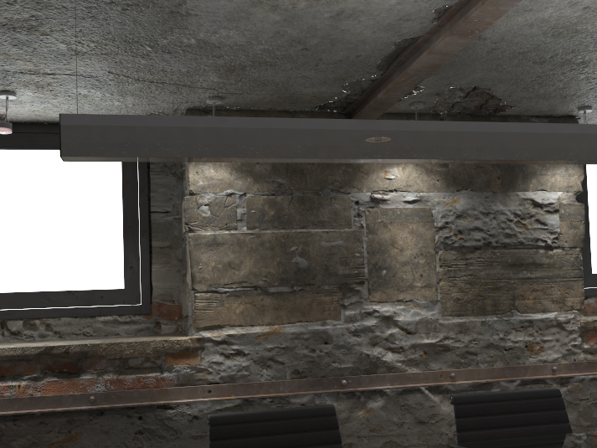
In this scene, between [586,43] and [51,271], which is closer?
[586,43]

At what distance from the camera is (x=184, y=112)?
3.69 meters

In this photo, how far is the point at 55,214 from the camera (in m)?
3.77

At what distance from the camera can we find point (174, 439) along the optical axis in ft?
11.1

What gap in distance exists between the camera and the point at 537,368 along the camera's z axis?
373 cm

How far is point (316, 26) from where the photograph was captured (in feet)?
8.28

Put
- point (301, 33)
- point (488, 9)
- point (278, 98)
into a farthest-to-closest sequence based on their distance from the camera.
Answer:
point (278, 98)
point (301, 33)
point (488, 9)

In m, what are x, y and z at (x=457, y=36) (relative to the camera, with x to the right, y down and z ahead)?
(0.51, -0.60, 2.39)

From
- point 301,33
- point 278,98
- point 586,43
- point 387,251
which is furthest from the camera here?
point 387,251

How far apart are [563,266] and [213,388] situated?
1918 mm

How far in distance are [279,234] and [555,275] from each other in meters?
1.48

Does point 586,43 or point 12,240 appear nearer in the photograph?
point 586,43

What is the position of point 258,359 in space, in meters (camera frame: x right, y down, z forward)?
(-0.19, 0.64, 3.50)

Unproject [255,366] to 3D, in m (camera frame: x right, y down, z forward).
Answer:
(-0.20, 0.67, 3.49)

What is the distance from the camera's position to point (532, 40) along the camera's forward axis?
2.71 meters

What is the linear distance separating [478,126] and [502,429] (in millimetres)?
1307

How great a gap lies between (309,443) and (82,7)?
1.65 meters

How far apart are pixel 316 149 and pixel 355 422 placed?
1909 mm

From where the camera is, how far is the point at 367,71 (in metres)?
3.05

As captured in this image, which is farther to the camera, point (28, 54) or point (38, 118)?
point (38, 118)

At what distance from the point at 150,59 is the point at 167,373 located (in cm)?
142

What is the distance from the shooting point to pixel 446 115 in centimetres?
381

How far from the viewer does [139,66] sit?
2921 millimetres
